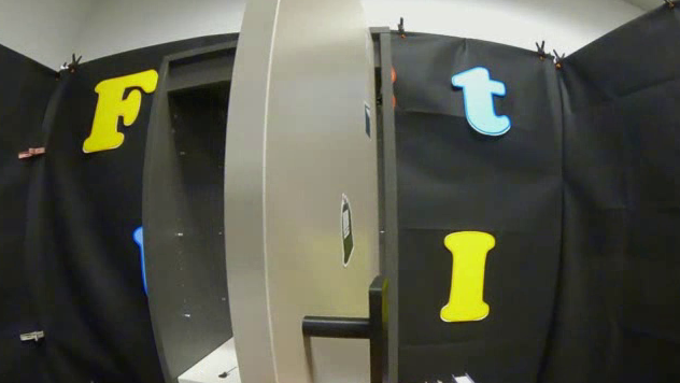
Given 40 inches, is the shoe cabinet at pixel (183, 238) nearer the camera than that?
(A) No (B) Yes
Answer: B
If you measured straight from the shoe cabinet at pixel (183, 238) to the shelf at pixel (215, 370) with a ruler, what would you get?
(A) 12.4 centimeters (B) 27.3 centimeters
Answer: B
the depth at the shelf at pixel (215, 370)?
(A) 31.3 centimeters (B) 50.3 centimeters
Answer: B
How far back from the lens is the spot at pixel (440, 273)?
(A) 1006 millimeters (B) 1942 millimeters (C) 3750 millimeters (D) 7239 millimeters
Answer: A
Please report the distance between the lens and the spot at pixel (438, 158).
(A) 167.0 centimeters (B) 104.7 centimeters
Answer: B
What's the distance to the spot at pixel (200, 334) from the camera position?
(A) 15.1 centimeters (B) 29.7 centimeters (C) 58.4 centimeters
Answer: C
